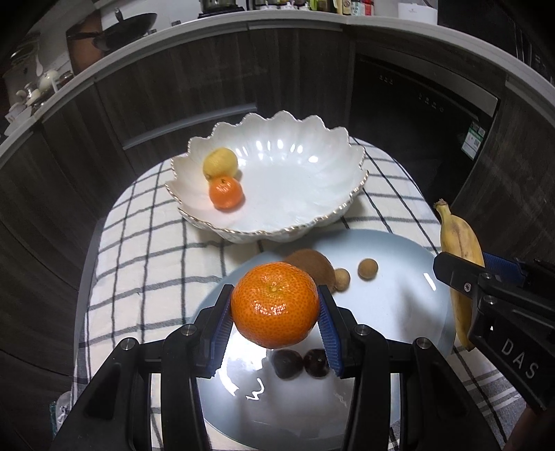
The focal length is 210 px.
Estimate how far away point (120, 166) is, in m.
0.735
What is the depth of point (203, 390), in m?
0.155
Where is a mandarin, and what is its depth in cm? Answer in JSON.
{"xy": [275, 309], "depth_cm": 8.9}
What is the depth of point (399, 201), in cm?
30.4
